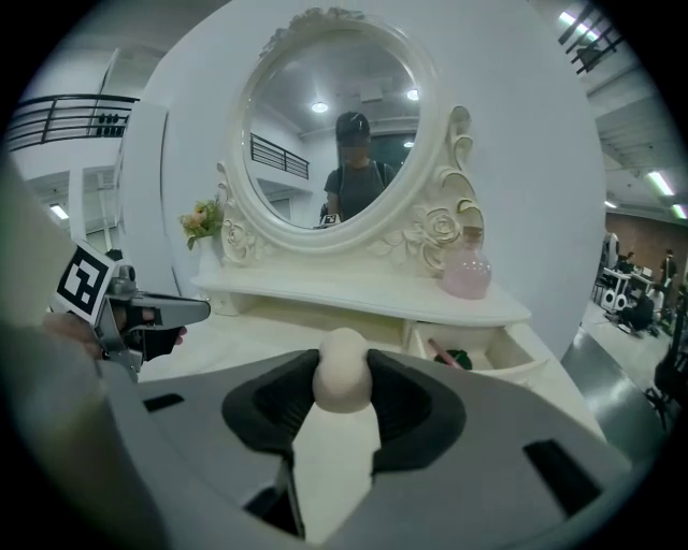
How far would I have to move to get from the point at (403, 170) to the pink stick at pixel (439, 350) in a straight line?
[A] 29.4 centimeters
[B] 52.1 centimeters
A
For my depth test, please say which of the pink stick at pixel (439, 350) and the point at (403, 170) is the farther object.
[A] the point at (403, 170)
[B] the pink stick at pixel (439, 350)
A
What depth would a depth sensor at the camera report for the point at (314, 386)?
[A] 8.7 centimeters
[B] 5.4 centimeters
A
